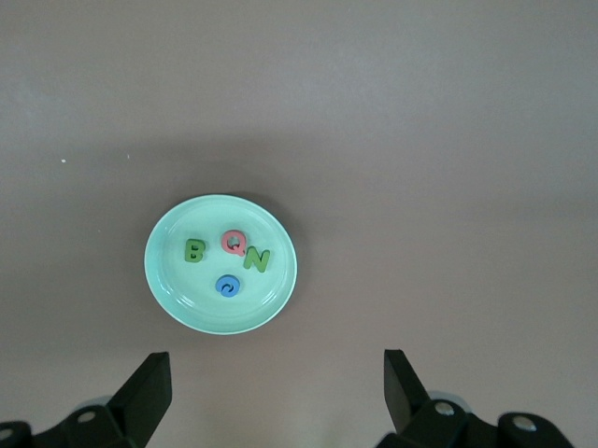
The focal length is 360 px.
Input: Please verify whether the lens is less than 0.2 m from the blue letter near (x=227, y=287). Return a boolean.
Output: false
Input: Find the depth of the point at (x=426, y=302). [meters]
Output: 0.52 m
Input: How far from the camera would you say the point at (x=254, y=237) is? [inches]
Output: 19 in
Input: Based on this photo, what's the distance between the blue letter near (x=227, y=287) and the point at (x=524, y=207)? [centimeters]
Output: 42 cm
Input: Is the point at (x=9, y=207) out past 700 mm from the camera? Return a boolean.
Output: false
